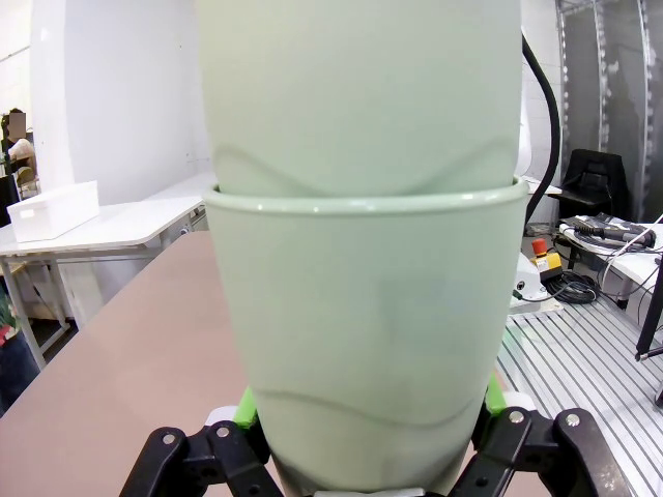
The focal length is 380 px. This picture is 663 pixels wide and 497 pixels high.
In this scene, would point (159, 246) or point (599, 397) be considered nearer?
point (599, 397)

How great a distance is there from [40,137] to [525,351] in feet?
7.289

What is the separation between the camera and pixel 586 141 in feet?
9.260

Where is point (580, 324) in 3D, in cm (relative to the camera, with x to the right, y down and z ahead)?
(54.6, 15.2, 69.7)

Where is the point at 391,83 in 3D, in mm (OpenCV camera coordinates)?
(9, -28, 56)

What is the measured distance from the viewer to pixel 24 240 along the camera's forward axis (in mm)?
1084

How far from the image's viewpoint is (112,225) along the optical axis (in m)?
1.161

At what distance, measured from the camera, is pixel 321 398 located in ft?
0.259

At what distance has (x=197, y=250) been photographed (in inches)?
33.30

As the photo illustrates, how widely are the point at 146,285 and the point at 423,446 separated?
0.697 meters

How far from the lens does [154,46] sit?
2.361 meters

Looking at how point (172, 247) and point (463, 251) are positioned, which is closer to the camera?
point (463, 251)

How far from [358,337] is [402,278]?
0.015 meters

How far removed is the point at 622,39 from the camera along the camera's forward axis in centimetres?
205.8

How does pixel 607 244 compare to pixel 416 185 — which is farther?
pixel 607 244

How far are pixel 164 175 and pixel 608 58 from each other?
152.34 inches

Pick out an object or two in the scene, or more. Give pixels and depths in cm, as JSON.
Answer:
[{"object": "mint cup", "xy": [363, 312], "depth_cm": 6.9}]

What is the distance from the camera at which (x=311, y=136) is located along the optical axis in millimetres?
61
